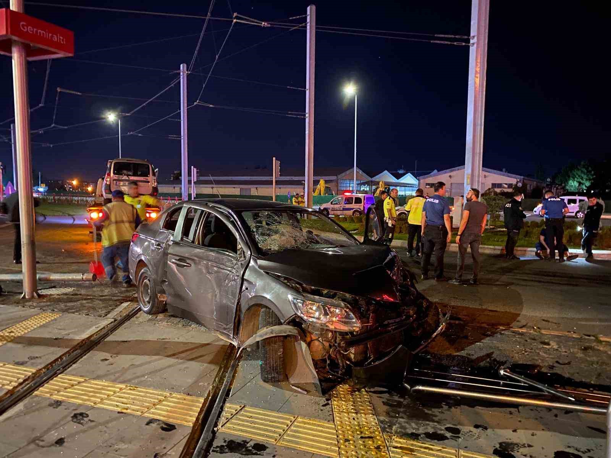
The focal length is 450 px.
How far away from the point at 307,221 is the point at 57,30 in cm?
490

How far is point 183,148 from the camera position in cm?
2167

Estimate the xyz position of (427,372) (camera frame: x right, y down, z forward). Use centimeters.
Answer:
(118, 139, 433)

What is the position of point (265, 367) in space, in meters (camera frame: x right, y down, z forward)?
(-0.35, 1.23, 3.97)

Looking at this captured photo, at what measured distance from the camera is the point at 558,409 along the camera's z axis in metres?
3.66

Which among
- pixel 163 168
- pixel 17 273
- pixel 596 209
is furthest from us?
pixel 163 168

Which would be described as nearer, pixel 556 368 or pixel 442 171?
pixel 556 368

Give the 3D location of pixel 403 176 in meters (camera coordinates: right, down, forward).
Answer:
(13.94, -7.47, 63.69)

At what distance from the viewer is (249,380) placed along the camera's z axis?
417cm

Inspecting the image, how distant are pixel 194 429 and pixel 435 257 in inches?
249

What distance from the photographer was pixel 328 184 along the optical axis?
190ft

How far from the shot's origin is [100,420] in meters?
3.45

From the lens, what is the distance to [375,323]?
373 cm

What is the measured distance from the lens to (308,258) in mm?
4305

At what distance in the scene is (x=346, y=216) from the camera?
26.4 metres

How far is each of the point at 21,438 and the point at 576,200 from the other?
1551 inches

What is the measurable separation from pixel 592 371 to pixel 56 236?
53.4 ft

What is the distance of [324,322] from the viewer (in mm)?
3600

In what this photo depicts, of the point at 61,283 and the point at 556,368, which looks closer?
the point at 556,368

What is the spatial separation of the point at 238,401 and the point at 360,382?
1.04 meters

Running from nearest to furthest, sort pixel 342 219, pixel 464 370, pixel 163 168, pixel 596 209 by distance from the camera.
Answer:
pixel 464 370 → pixel 596 209 → pixel 342 219 → pixel 163 168

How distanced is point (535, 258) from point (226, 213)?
9.76 m

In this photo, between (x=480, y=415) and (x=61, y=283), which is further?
(x=61, y=283)
